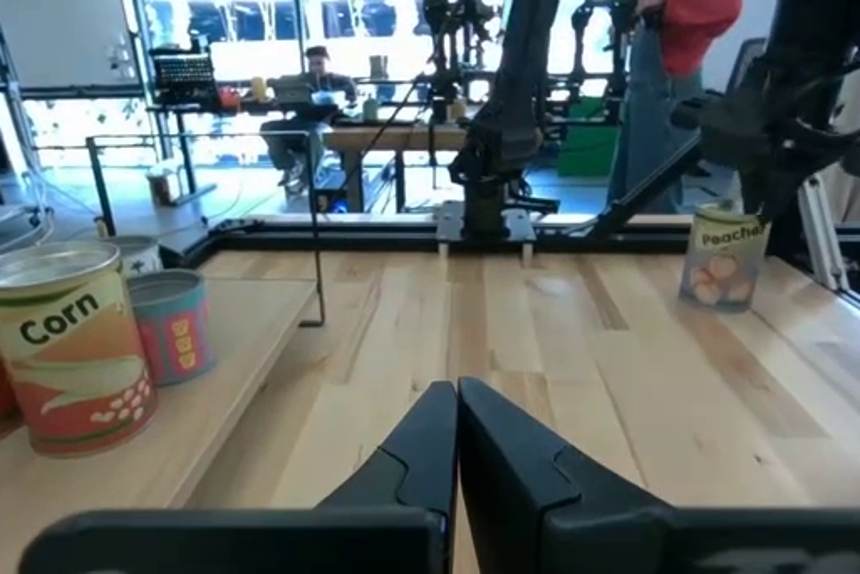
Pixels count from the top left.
- Say which is more distant from the camera: the person or the Corn can.
= person
- How much does the Corn can measure along its longest side? Measure in m. Just the number.
= 0.11
